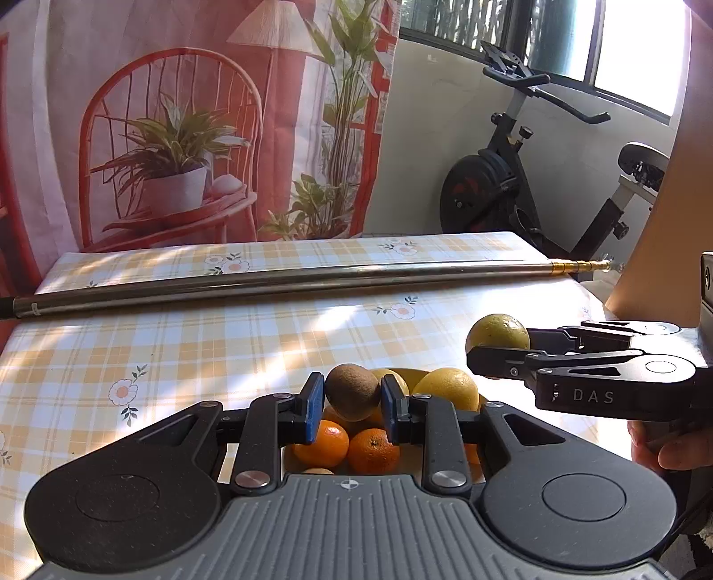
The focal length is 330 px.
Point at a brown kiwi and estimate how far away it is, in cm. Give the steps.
Position in the image: (352, 393)
Edge pixels: (329, 373), (374, 408)
Size in the image = sqrt((374 - 329)**2 + (408 - 373)**2) = 57 px
Real size ~ 2.6 cm
Depth = focal length * real size / size in the image = 330 * 2.6 / 57 = 15.1 cm
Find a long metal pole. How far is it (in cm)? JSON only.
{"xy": [268, 283], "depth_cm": 37.4}
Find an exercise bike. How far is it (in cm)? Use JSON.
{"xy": [486, 194], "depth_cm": 120.3}
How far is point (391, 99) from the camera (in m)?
1.24
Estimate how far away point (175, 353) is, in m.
0.30
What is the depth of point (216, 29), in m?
0.43
